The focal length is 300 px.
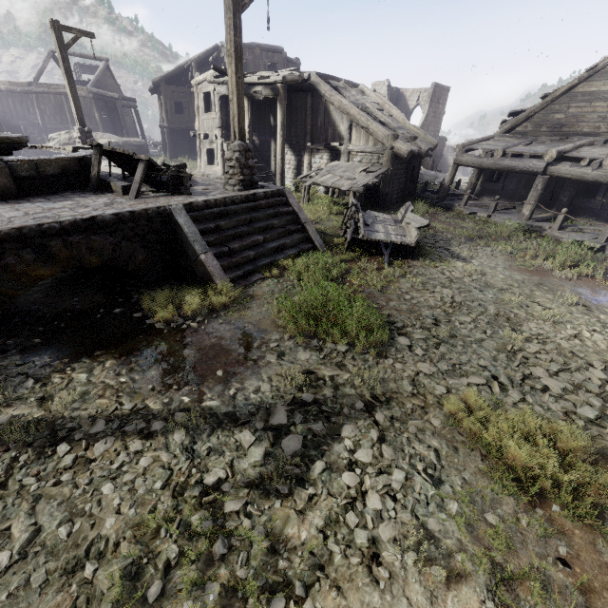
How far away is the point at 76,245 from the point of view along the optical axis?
5.28m

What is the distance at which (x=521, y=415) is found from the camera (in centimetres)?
373

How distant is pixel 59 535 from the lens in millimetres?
2590

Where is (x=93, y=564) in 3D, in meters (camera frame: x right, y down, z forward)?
(-1.67, 2.07, 2.42)

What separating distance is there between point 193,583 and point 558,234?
14973 millimetres

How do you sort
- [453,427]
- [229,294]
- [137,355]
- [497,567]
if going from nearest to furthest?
[497,567], [453,427], [137,355], [229,294]

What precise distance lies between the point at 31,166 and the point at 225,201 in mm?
4171

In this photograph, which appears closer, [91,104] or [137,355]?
[137,355]

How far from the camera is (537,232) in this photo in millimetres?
12328

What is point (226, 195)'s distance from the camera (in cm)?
763

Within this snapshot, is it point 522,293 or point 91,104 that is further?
point 91,104

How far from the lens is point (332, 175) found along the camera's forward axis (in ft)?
46.2

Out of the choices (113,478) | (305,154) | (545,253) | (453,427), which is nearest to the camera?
(113,478)

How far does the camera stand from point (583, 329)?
5926 millimetres

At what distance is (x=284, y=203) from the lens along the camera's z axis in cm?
903

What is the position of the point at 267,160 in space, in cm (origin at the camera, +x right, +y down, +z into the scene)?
(-226, -891, 1881)

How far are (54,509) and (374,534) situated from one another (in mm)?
2910

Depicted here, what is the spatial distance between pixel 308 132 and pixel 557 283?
45.0ft

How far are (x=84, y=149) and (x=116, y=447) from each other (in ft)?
33.3

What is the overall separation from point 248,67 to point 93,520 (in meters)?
29.6

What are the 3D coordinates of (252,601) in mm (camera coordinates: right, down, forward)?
(-390, 2244, 2291)

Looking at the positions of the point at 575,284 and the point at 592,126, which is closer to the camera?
the point at 575,284

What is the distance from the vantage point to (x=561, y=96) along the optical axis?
515 inches
